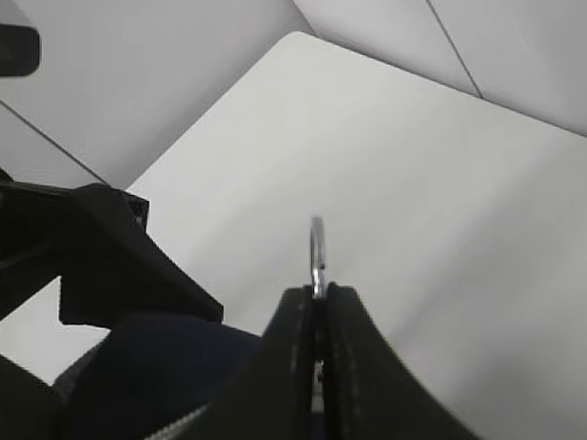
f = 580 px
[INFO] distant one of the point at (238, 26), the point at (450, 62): the point at (238, 26)
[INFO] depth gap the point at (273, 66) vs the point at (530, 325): 497 millimetres
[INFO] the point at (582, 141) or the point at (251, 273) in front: the point at (582, 141)
